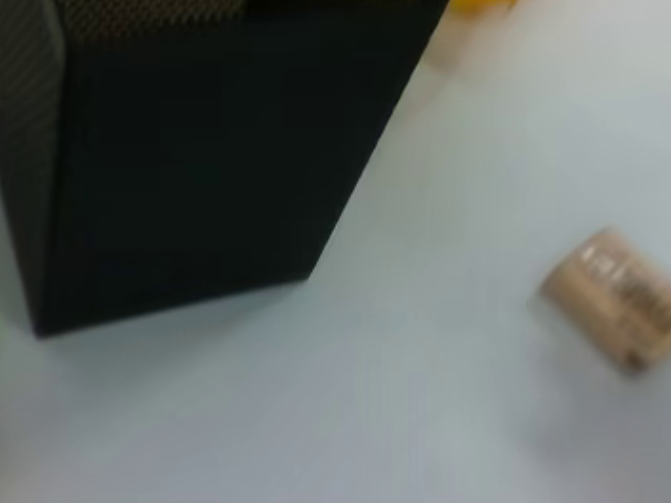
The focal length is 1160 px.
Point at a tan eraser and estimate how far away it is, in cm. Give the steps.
Pixel: (622, 301)
Opposite edges: (589, 336), (652, 267)
Apparent size = √((652 − 589)² + (336 − 267)²) = 93 px
Real size ≈ 2.4 cm
Distance = focal length × real size / apparent size = 1160 × 2.4 / 93 = 29.9 cm
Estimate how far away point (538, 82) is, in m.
0.346
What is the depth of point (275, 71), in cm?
20.7
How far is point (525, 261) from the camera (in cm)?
30.8
